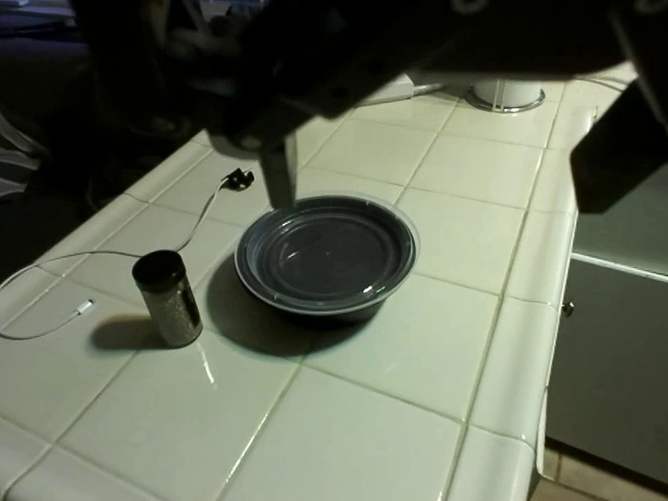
In terms of distance to the camera, which is greater: the dark lid at (159, 268) or the spot at pixel (576, 131)?
(a) the spot at pixel (576, 131) (b) the dark lid at (159, 268)
Answer: a
farther from camera: the spot at pixel (355, 122) than the spot at pixel (323, 208)?
(a) Yes (b) No
Answer: a
distance from camera to the spot at pixel (299, 253)?
(a) 0.489 metres (b) 0.717 metres (c) 0.334 metres
Answer: a
I need to know: is the spot at pixel (290, 229) nearer the camera than the spot at pixel (408, 94) is?
(a) No (b) Yes
Answer: b
The spot at pixel (343, 300) is how far from the camera?
(a) 0.245 metres (b) 0.433 metres
Answer: b
